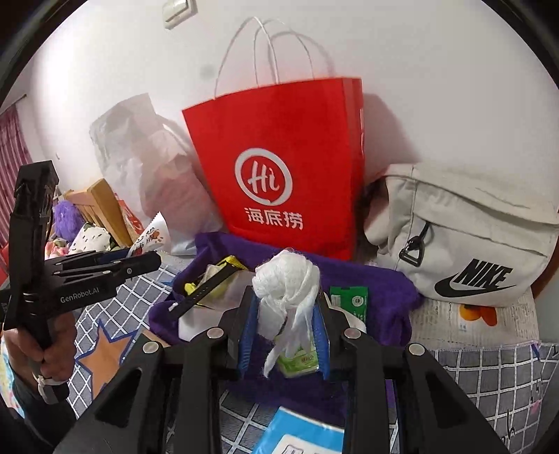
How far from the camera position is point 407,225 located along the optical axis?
24.7 cm

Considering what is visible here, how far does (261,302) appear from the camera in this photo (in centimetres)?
10.0

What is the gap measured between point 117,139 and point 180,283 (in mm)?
260

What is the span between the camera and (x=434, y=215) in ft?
0.681

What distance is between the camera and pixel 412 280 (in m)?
0.253

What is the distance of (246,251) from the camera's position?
0.365 m

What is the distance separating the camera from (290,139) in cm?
22.3

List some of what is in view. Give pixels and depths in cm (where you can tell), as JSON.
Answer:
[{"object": "green tissue pack", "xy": [297, 360]}, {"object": "grey Nike bag", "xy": [472, 244]}, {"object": "purple cloth", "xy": [377, 290], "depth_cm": 27.4}, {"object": "blue packet", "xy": [304, 433]}, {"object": "crumpled white wad", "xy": [285, 283], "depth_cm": 9.8}]

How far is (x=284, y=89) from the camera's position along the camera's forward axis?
18.7cm

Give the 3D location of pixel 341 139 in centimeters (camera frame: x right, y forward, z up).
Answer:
(6.0, 20.3, 10.2)

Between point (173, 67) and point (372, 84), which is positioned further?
point (173, 67)

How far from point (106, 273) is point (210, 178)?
0.237 m

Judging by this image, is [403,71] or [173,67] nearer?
[403,71]

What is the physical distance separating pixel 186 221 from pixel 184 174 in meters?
0.089

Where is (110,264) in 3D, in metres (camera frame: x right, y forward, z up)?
(-0.145, 0.136, -0.022)

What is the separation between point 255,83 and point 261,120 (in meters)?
0.149

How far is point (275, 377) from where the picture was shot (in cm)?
22.0

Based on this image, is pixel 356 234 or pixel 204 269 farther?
pixel 204 269
